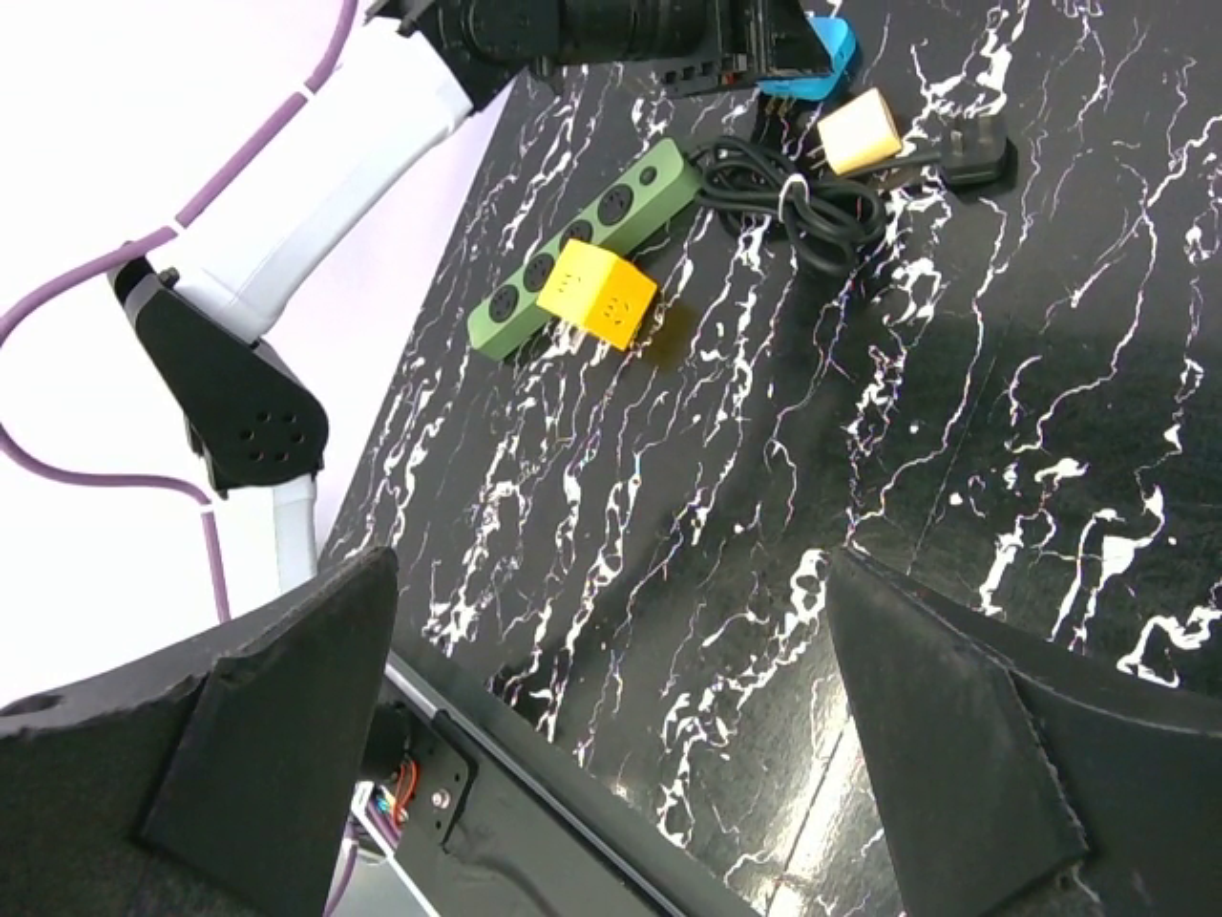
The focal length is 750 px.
which is tinier in reality, the yellow cube located at (596, 291) or the plug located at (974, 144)?
a. the plug
b. the yellow cube
a
In comparison with the yellow cube located at (596, 291), is the plug positioned left or right in the photo?
a. left
b. right
b
Relative to the photo, should the plug be pushed down or up so it arrives at the yellow cube located at (596, 291)?
a. up
b. down
b
